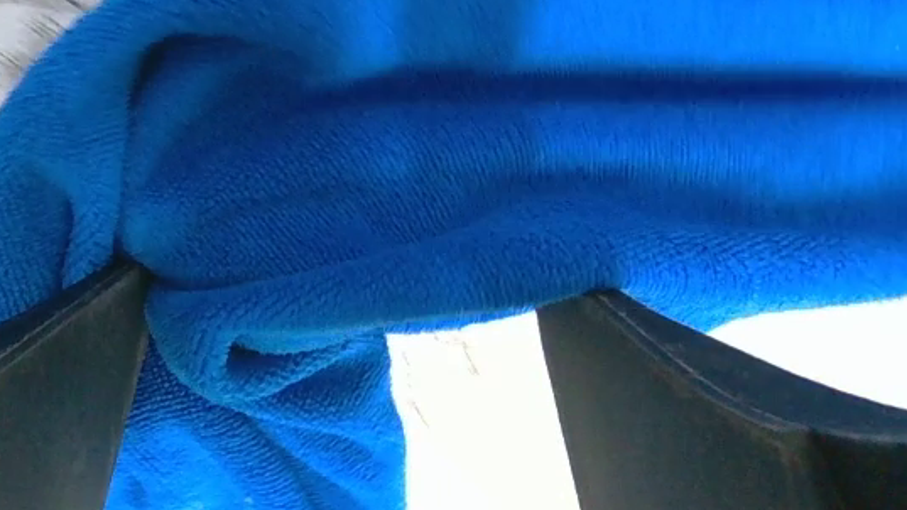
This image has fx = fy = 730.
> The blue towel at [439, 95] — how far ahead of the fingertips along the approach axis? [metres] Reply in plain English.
In the gripper's forward direction, the gap from the tips to the blue towel at [439, 95] measures 0.021 metres.
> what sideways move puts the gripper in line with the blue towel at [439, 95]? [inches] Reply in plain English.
To line the gripper up with the blue towel at [439, 95], it needs to move 0.7 inches right.
